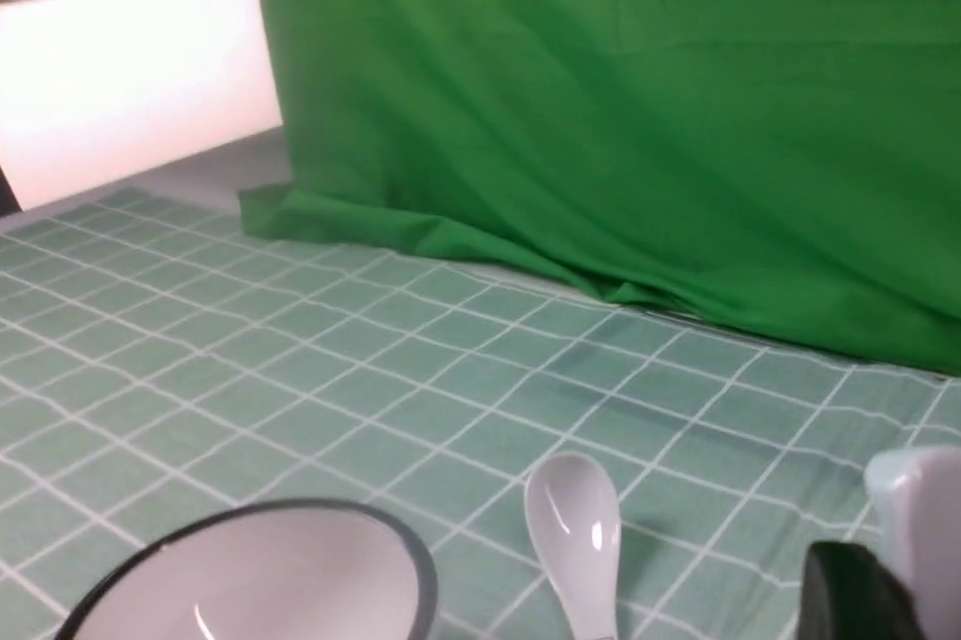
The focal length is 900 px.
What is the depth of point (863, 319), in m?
0.465
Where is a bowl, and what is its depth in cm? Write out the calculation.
Position in the image: (266, 615)
Edges: (76, 606), (437, 606)
Span in the image = 437 − 76 = 361 px
Physical span ≈ 11.5 cm
Distance = focal length × physical span ÷ span in the image = 900 × 11.5 ÷ 361 = 28.7 cm
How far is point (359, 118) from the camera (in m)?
0.638
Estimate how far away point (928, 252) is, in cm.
43.4
